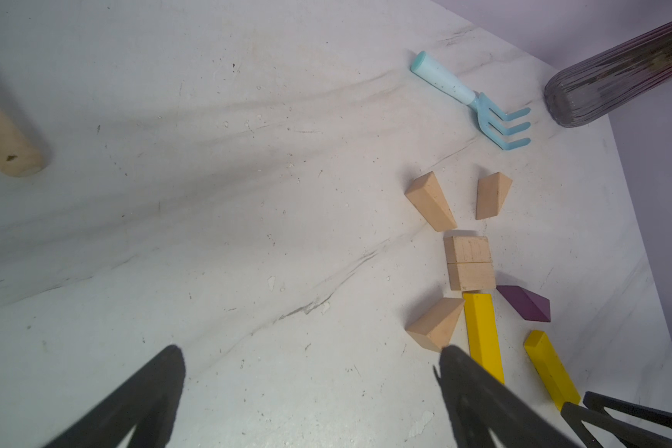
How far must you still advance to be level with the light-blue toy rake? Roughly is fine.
33 centimeters
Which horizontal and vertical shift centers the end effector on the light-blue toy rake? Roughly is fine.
right 15 centimeters / up 9 centimeters
